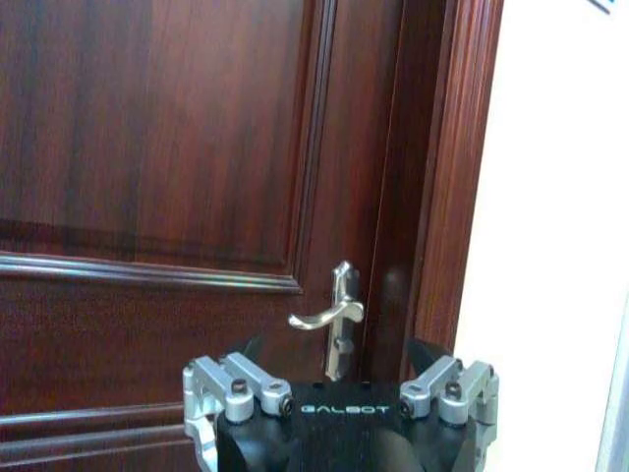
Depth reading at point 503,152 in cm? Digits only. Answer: 49
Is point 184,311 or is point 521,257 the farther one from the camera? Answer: point 521,257
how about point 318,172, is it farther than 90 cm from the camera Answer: no
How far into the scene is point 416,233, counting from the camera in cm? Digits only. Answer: 45
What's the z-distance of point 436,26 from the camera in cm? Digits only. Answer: 45
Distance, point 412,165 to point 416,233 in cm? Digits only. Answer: 8
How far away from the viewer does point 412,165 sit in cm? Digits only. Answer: 47
